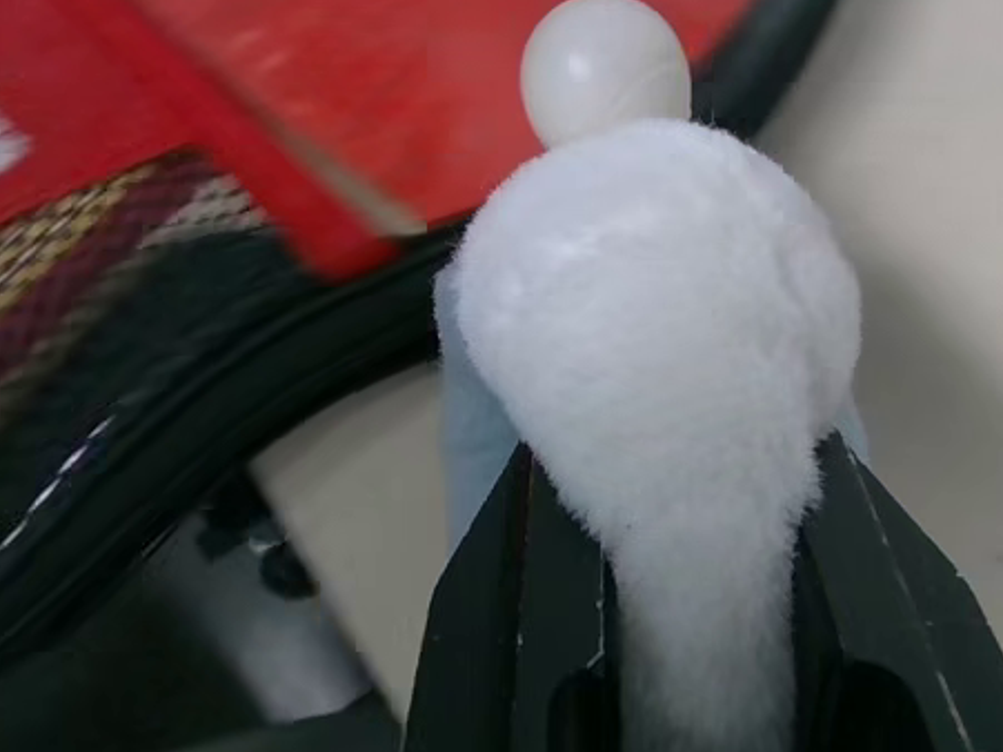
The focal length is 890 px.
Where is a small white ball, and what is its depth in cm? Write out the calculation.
Position in the image: (606, 63)
Opposite edges: (521, 80), (680, 47)
Size in the image = sqrt((680 - 521)^2 + (80 - 47)^2) = 162 px
Physical size ≈ 1.8 cm
Distance = focal length * physical size / size in the image = 890 * 1.8 / 162 = 9.9 cm
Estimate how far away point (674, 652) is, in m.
0.064
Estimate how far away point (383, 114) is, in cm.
16.5
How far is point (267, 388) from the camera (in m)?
0.149
